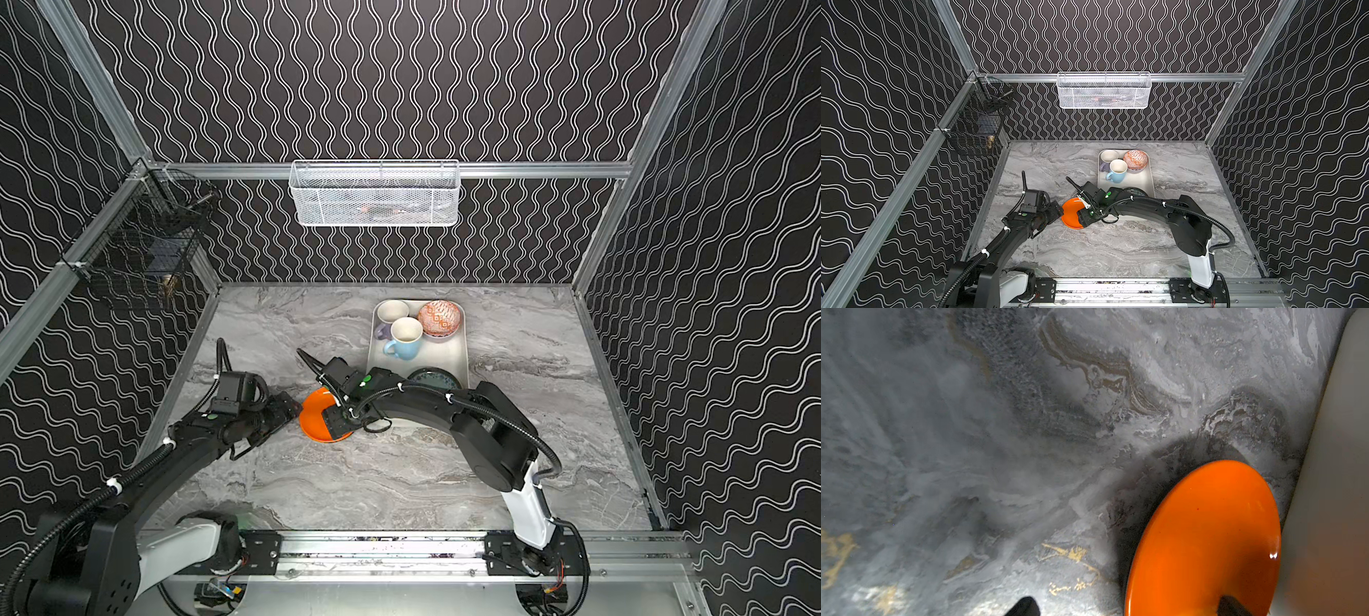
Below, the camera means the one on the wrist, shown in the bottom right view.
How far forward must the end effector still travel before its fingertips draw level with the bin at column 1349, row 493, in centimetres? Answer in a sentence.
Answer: In the gripper's forward direction, the gap from the tips to the bin at column 1349, row 493 measures 10.4 centimetres.
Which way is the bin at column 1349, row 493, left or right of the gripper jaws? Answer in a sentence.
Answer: Horizontally, the bin at column 1349, row 493 is offset from the gripper to the right.
